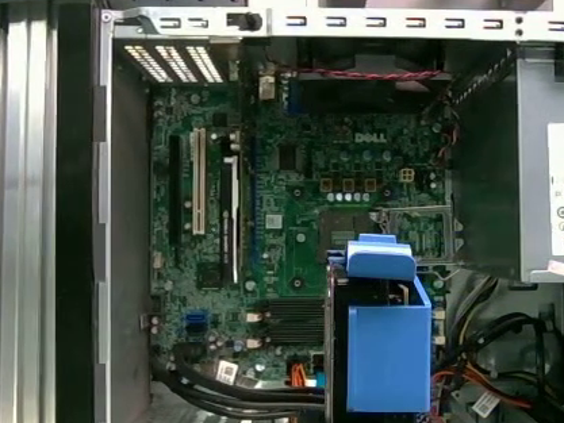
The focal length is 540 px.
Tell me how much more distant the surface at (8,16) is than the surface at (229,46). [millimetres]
142
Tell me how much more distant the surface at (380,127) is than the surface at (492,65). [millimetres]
107
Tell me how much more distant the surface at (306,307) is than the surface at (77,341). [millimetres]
144
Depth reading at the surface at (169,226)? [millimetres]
443
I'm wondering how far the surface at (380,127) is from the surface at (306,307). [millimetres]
162
